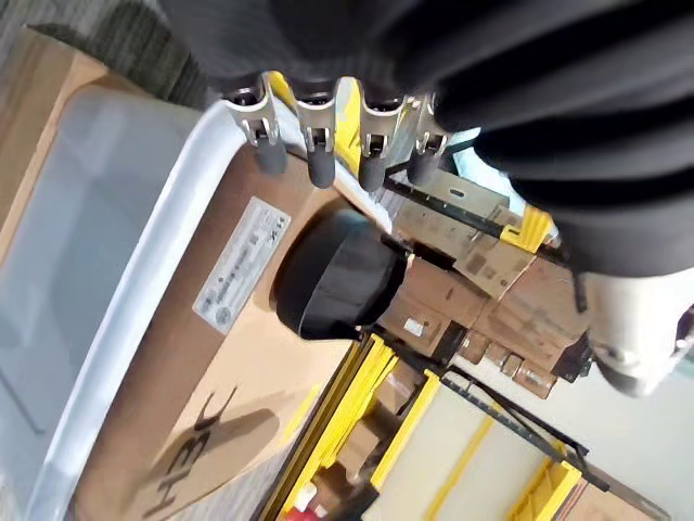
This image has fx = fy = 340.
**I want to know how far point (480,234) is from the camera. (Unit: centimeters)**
153.5 cm

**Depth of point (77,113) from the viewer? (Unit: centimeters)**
43.6 cm

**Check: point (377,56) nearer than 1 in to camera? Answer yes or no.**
No

